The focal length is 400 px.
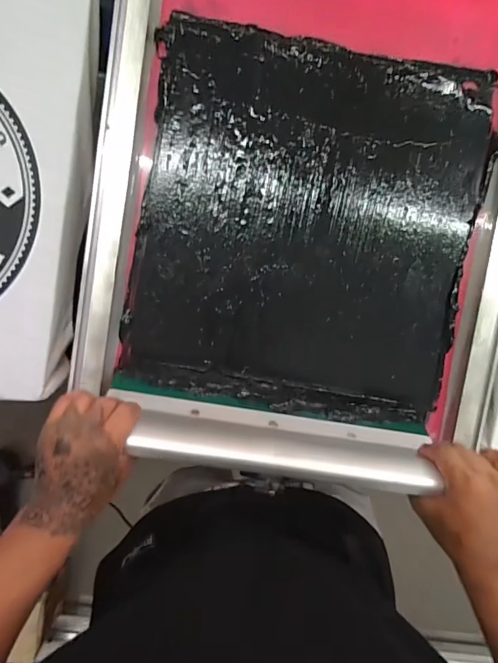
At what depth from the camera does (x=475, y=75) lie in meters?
0.51

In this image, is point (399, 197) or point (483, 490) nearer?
point (483, 490)

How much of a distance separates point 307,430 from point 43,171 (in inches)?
17.67

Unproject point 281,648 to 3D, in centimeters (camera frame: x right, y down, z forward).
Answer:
(3.4, 33.7, 42.9)

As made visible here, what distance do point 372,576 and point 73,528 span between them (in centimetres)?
34.7

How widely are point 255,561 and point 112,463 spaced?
230 millimetres

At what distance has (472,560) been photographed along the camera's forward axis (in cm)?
38.4

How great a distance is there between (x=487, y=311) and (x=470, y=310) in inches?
0.76

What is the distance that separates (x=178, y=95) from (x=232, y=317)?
0.908ft

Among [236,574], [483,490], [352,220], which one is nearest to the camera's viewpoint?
[483,490]

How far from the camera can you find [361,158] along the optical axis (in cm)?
50.9

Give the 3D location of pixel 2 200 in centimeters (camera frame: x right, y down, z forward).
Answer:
(-29.9, -15.9, 48.9)

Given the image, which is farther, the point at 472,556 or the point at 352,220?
the point at 352,220

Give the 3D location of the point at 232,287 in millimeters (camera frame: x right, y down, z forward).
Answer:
(-21, -57, 518)

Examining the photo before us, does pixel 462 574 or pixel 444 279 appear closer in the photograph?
pixel 462 574

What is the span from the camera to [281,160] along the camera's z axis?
1.658ft

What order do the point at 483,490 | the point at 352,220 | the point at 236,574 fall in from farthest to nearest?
the point at 352,220, the point at 236,574, the point at 483,490

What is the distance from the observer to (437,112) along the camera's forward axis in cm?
51.0

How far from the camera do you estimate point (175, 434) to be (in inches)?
17.40

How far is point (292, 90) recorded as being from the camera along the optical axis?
496mm

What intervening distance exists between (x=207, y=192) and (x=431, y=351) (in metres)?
0.36

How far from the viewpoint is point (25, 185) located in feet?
1.62

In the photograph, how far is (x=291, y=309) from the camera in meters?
0.53
